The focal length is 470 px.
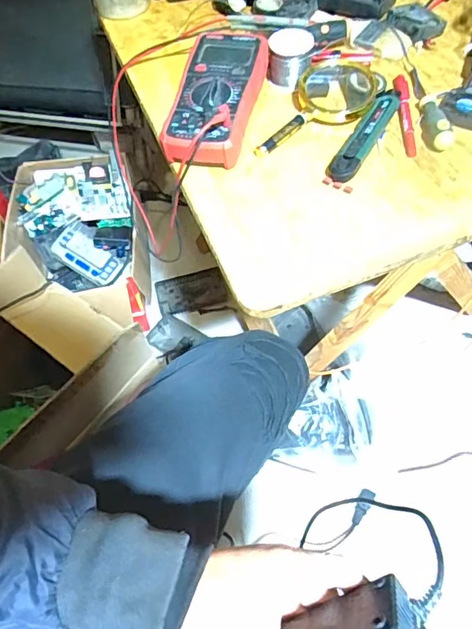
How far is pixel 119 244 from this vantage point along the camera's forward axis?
93.3cm

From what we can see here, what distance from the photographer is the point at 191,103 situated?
0.53 metres

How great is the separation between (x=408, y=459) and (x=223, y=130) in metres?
0.68

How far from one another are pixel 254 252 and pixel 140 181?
29.98 inches

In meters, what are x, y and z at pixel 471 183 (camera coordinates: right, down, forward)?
(0.248, -0.138, 0.495)

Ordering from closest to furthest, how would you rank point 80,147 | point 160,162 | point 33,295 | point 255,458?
point 255,458
point 33,295
point 160,162
point 80,147

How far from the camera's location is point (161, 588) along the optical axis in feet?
0.91

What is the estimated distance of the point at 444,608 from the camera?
773 millimetres

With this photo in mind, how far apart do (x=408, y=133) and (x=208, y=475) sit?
43.4 centimetres

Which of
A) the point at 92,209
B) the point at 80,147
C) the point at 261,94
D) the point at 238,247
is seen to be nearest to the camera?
the point at 238,247

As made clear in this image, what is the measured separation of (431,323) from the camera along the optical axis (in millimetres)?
1016

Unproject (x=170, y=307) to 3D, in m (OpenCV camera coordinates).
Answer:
(-0.151, -0.016, 1.080)

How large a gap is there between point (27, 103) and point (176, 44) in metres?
0.64

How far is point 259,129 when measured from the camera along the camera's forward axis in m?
0.59

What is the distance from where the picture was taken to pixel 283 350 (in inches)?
22.11

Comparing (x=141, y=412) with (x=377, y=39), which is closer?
(x=141, y=412)

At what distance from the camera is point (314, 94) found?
57.3 cm

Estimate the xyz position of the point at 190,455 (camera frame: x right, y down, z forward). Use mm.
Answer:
(-46, 142, 474)

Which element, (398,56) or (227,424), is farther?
(398,56)

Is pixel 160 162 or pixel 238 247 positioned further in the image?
pixel 160 162

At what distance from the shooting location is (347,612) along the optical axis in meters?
0.30

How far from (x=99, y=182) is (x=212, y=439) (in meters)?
0.71

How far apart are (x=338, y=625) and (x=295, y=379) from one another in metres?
0.29
